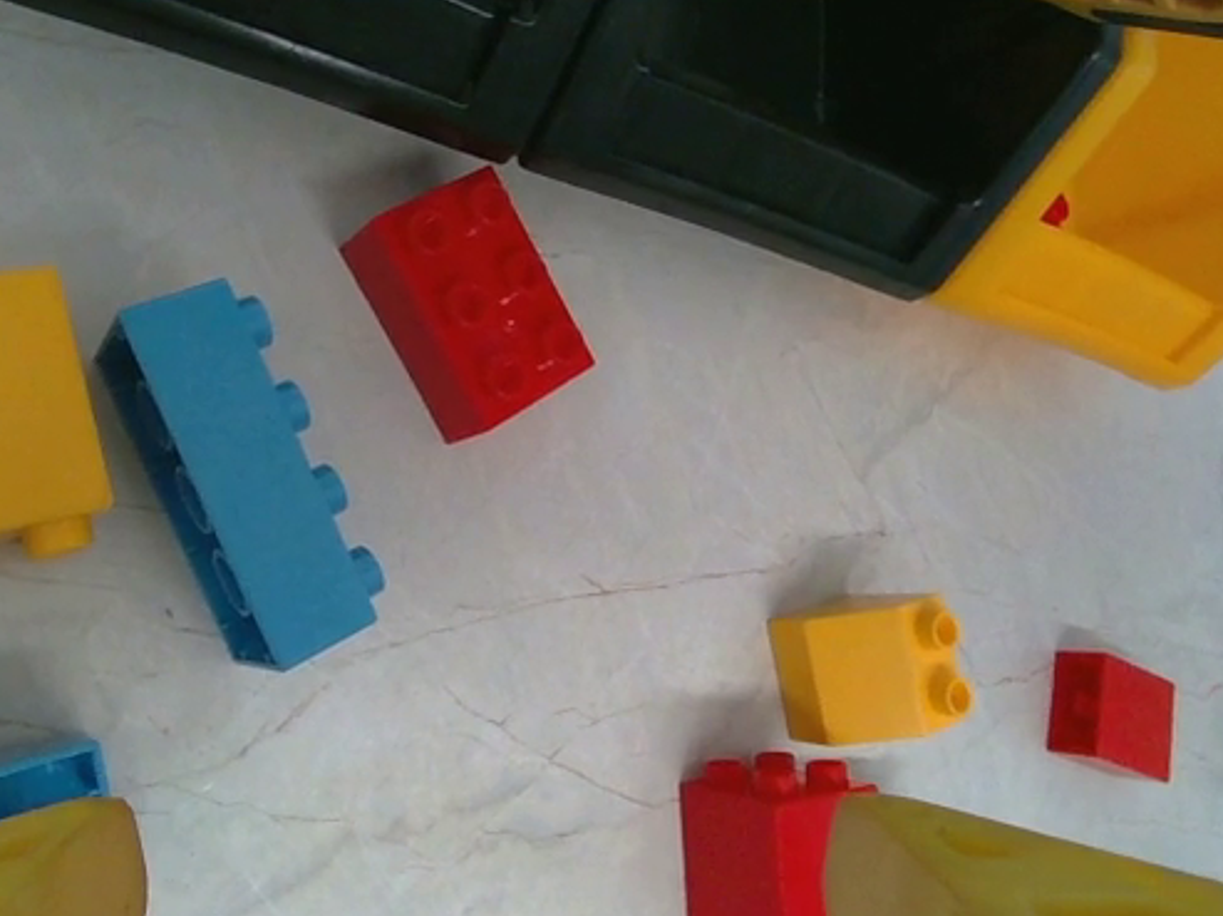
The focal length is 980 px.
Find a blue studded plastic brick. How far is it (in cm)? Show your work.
Location: (204, 410)
Edge pixels: (164, 298), (321, 652)
Span in the image = √((321 − 164)² + (652 − 298)²) = 387 px
True span ≈ 6.3 cm
Distance from the camera = focal length × true span ÷ span in the image = 980 × 6.3 ÷ 387 = 16.0 cm
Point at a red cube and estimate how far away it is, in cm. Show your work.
Location: (1110, 703)
Edge pixels: (1108, 762), (1118, 659)
Span in the image = √((1118 − 1108)² + (762 − 659)²) = 103 px
True span ≈ 3.1 cm
Distance from the camera = focal length × true span ÷ span in the image = 980 × 3.1 ÷ 103 = 29.5 cm
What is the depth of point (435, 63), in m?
0.178
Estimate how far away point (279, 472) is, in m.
0.161
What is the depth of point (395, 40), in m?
0.174
